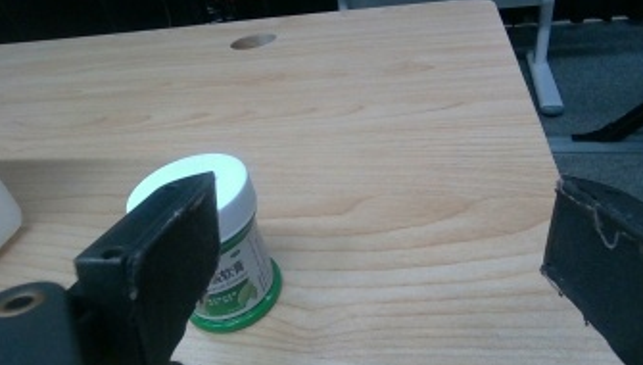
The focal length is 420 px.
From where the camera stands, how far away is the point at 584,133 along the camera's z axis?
4.215ft

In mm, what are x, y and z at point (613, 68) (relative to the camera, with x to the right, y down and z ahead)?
(1172, -459, 1605)

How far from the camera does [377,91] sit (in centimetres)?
29.8

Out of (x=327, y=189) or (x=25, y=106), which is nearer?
(x=327, y=189)

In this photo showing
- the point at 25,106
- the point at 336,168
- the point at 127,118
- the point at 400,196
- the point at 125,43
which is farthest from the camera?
the point at 125,43

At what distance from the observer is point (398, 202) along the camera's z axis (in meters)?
0.198

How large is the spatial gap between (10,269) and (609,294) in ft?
0.798

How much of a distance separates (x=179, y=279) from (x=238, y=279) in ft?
0.236

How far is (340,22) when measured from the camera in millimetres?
448

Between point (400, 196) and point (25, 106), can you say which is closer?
point (400, 196)

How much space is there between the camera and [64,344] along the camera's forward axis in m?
0.054

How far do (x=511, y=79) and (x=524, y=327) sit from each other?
19.6 centimetres

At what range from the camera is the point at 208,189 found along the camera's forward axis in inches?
3.61

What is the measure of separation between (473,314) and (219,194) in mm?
96

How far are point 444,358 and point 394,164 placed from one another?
112mm

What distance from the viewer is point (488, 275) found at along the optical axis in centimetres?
15.6

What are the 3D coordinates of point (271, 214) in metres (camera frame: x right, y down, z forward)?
(-0.024, 0.016, 0.208)

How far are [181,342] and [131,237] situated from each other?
0.102 meters

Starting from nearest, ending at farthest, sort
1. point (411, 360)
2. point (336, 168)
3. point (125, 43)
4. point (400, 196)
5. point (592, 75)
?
point (411, 360) → point (400, 196) → point (336, 168) → point (125, 43) → point (592, 75)

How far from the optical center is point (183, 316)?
81 millimetres

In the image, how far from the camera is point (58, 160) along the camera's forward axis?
0.294 metres

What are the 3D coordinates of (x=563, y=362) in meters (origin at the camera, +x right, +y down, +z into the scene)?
(0.075, 0.056, 0.126)

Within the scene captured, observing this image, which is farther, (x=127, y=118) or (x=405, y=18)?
(x=405, y=18)
